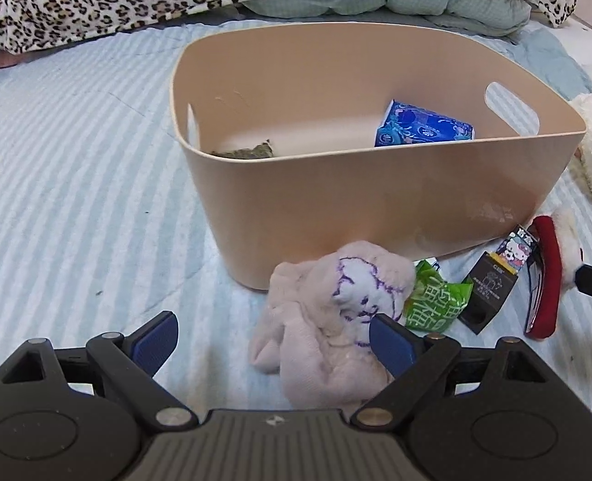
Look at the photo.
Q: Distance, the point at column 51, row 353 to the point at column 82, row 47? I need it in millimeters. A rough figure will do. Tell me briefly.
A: Just about 728 mm.
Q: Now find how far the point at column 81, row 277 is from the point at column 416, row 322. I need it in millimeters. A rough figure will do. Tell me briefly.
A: Roughly 239 mm.
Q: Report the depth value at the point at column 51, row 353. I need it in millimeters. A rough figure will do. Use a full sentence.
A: The camera is 74 mm from the point at column 51, row 353.
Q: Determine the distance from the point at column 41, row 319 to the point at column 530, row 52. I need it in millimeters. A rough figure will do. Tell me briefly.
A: That's roughly 922 mm.
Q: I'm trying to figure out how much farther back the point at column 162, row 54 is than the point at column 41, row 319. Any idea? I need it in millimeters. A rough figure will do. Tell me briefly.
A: Around 266 mm, I think.
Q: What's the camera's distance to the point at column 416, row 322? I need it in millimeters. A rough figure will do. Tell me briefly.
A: Looks like 198 mm.
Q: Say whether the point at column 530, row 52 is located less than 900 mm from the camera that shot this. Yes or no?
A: Yes
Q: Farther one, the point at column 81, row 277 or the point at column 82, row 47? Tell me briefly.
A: The point at column 82, row 47 is farther.
